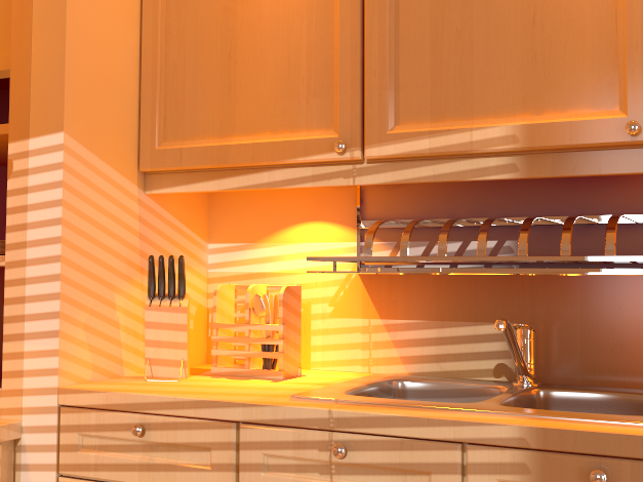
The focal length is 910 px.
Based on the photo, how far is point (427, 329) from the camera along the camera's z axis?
2239 mm

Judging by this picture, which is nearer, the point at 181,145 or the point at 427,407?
the point at 427,407

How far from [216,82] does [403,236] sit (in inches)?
23.1

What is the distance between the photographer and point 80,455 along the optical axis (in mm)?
1933

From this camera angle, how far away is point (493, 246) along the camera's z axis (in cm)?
218

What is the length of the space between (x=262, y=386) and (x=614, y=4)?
1076 millimetres

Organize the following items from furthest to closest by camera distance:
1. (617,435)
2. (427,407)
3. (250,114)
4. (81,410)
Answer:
(250,114) > (81,410) > (427,407) > (617,435)

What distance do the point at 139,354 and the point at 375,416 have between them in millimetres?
798

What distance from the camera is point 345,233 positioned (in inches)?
92.2

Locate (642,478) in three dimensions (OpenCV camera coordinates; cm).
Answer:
(50, 37, 146)

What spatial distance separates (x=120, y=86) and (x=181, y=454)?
0.89 metres

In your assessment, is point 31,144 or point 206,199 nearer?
point 31,144

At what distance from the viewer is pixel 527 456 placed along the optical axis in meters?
1.53

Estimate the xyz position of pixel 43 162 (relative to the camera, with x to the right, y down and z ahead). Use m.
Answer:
(-0.62, -0.17, 2.01)

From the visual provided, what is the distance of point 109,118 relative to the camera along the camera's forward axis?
213cm

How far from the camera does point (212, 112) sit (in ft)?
7.05

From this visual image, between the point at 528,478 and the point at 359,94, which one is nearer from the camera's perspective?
the point at 528,478

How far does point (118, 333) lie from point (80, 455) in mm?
327

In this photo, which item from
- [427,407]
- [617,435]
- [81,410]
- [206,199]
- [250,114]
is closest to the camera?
[617,435]

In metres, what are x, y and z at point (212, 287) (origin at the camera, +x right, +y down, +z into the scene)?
(-0.30, 0.13, 2.50)

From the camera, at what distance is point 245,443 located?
1762 mm

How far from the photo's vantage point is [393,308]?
228cm

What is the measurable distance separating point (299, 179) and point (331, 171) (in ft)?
0.27
